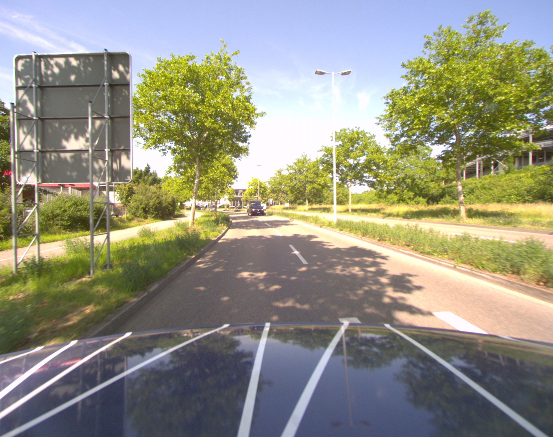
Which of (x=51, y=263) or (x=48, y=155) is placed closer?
(x=48, y=155)

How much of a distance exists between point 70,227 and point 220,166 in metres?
14.5

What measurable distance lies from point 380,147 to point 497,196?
19.1 meters

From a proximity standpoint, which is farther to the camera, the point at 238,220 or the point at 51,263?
the point at 238,220

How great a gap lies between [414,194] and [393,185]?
163 inches

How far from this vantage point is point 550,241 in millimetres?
9488

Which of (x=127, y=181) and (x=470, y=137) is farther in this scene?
(x=470, y=137)

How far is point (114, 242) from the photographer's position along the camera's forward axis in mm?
10930

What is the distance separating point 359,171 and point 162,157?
24.3 meters

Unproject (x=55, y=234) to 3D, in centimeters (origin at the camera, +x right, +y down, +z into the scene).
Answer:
(-1191, 87, 1208)

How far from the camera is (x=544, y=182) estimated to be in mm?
25457

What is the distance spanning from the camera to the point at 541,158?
7305cm

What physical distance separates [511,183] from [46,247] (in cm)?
5205

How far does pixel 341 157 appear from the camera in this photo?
105ft

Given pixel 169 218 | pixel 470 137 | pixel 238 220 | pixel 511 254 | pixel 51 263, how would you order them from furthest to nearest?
1. pixel 169 218
2. pixel 238 220
3. pixel 470 137
4. pixel 51 263
5. pixel 511 254

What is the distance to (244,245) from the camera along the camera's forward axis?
1008 cm

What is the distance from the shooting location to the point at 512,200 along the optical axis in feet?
93.1

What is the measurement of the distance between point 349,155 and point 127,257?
1126 inches

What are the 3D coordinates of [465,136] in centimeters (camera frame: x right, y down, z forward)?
(1267, -553, 1588)

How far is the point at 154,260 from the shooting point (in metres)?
5.60

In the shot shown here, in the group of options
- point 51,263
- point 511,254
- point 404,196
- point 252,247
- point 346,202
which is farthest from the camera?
point 346,202

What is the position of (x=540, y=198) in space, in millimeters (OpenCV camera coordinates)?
(28213, -2226, 25868)

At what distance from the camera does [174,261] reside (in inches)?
237
